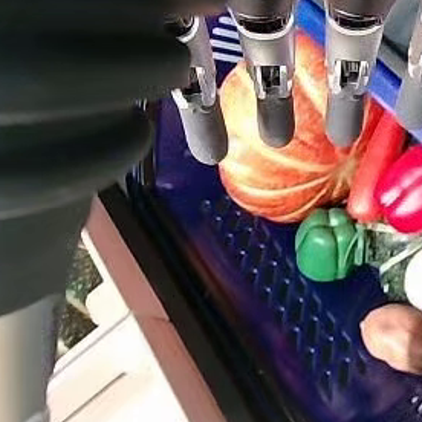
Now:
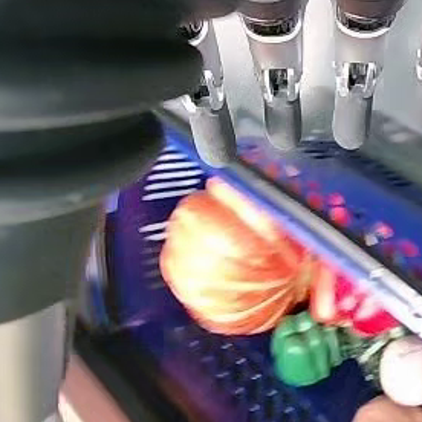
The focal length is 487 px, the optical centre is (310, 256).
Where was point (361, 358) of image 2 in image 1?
[383, 267]
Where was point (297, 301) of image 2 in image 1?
[331, 197]
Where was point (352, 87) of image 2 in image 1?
on the gripper
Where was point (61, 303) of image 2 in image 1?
on the gripper
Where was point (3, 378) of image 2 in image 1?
on the gripper
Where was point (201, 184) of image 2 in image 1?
hidden
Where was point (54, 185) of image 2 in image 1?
on the gripper
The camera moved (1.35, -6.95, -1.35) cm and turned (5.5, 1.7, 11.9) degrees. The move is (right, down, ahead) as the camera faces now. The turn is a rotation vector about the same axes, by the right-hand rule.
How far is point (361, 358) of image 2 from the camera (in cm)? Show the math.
In image 1: (383, 267)
Lens distortion: small
With the camera's turn undone = (383, 267) rotated by (-5.5, -1.7, -11.9) degrees = (374, 300)
Shift in y = 300 - 358 = -58 px
Pixels from centre = 300 - 256 = 44 px
Depth = (focal length · move down - pixels from centre · move ahead) / shift = (487 · (-6.95) - 44 · (-1.35)) / (-58) = (-3384.65 - (-59.4)) / (-58) = -3325.25 / (-58) = 57.3 cm
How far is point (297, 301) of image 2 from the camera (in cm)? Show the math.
In image 1: (331, 197)
Lens distortion: small
With the camera's turn undone = (331, 197) rotated by (-5.5, -1.7, -11.9) degrees = (309, 242)
Shift in y = 242 - 301 = -59 px
Pixels from centre = 242 - 256 = -14 px
Depth = (focal length · move down - pixels from centre · move ahead) / shift = (487 · (-6.95) - (-14) · (-1.35)) / (-59) = (-3384.65 - 18.9) / (-59) = -3403.55 / (-59) = 57.7 cm
